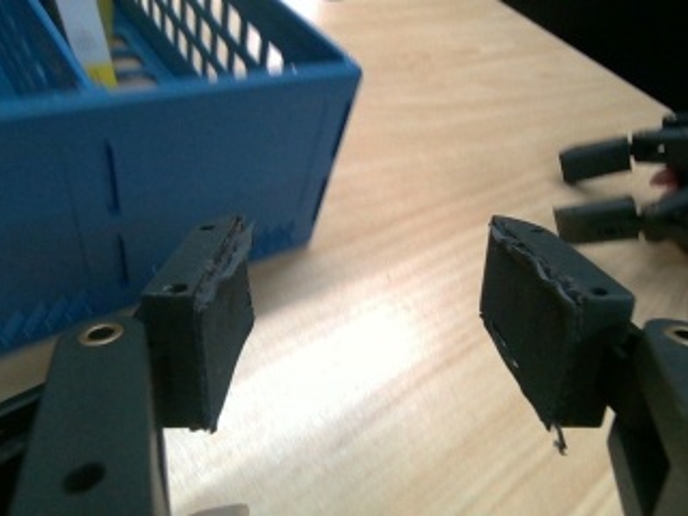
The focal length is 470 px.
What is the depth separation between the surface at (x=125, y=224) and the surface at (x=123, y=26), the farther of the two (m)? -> approximately 0.155 m
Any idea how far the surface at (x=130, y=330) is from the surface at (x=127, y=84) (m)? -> approximately 0.238 m
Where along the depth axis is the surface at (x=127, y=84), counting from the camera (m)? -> approximately 0.264 m
